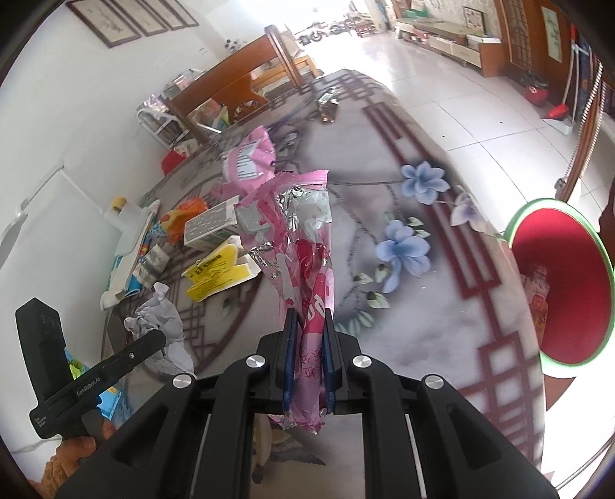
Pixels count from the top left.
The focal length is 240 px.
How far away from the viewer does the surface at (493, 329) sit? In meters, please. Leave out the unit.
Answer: 0.142
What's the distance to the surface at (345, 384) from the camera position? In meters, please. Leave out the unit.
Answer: 0.069
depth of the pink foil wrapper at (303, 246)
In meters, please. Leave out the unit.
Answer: 0.124
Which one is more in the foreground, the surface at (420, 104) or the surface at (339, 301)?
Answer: surface at (339, 301)
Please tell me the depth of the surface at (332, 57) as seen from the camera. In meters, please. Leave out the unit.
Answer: 2.628
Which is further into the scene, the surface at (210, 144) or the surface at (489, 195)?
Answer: surface at (489, 195)
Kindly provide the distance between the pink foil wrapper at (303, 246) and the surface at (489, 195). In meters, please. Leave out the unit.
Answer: 1.193
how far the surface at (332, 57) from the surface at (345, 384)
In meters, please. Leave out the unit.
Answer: 4.071
